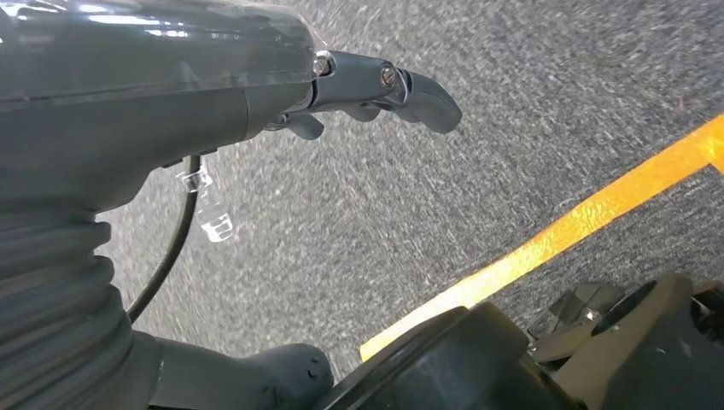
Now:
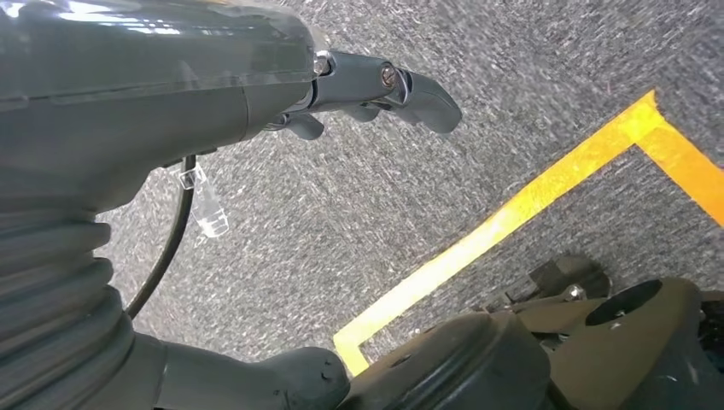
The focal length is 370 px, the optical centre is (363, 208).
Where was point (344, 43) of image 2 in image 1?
[395, 50]
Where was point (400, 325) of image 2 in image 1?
hidden
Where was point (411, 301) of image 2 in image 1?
hidden
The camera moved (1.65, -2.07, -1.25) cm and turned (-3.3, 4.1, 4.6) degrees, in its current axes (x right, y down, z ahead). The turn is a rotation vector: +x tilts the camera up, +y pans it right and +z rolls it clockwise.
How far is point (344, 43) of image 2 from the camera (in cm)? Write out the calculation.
Same point in image 1: (395, 50)
Lens distortion: small
Corrected for the turn = (395, 50) rotated by (3.3, -4.1, -4.6) degrees = (355, 24)
Shift in y = 24 − 43 = -19 px
Pixels from centre = 24 − 208 = -184 px
Depth = (focal length × move down − pixels from centre × move ahead) / shift = (370 × (-2.07) − (-184) × (-1.25)) / (-19) = (-765.9 − 230) / (-19) = -995.9 / (-19) = 52.4 cm
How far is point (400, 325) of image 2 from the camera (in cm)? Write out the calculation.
Same point in image 1: hidden, so can't triangulate
Depth ≈ 49.8 cm
